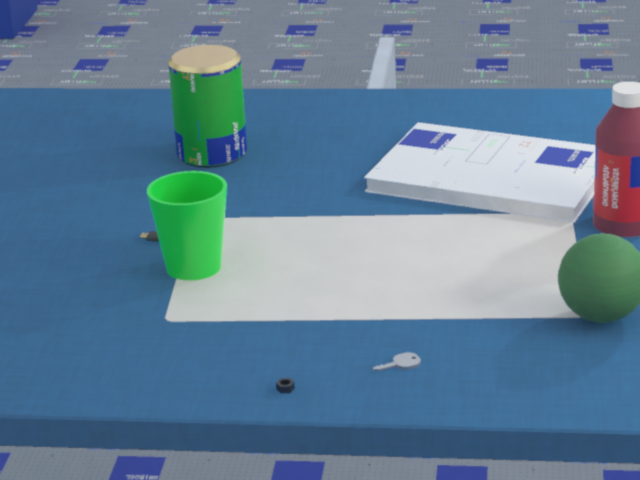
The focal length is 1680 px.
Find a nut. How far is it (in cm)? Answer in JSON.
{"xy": [285, 385], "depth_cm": 132.6}
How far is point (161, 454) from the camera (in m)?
2.795
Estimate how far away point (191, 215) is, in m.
1.467
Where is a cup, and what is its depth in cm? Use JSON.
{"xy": [189, 222], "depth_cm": 147.1}
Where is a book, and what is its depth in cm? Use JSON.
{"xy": [488, 172], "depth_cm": 164.7}
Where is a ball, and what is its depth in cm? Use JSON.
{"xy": [600, 278], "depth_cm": 136.0}
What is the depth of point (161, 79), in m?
4.350
